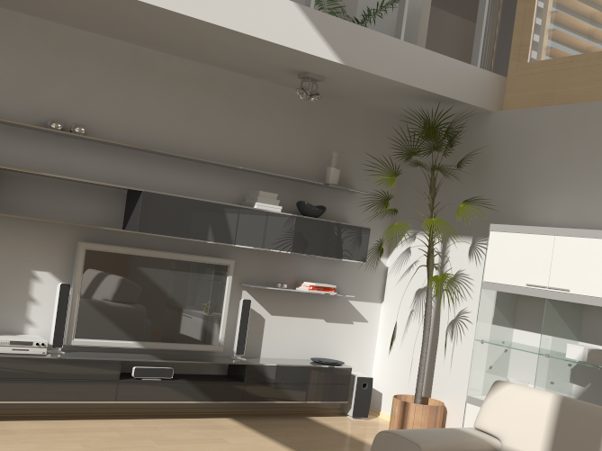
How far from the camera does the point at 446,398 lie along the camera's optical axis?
640 cm

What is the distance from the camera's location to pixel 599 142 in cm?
548

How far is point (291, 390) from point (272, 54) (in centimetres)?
264

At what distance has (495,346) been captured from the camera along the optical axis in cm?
580

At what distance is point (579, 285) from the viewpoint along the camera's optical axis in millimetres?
4975

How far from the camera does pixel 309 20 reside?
5431 millimetres

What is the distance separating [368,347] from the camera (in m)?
7.20

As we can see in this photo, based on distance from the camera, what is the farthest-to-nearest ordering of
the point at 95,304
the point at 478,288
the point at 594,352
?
the point at 478,288
the point at 95,304
the point at 594,352

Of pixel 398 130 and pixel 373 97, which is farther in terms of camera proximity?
pixel 398 130

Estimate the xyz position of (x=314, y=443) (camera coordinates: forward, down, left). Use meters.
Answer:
(5.76, 1.59, -0.10)

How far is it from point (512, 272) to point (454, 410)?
1452mm

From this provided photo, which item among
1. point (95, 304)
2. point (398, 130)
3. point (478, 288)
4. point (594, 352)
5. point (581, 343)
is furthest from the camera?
point (398, 130)

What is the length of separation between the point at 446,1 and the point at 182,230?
303 inches

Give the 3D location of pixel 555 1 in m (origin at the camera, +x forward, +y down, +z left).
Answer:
(6.14, -1.73, -1.97)

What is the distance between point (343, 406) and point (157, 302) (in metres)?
2.01

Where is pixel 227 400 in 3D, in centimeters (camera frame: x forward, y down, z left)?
(612, 134, 57)

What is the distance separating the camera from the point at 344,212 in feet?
23.0

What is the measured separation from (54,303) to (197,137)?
1.63 m

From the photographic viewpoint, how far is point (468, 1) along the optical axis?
1190cm

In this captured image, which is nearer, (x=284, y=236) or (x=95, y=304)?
(x=95, y=304)

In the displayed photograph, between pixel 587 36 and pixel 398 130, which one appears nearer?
pixel 587 36

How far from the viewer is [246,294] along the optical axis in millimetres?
6511

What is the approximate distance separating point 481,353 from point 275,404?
1.91 m
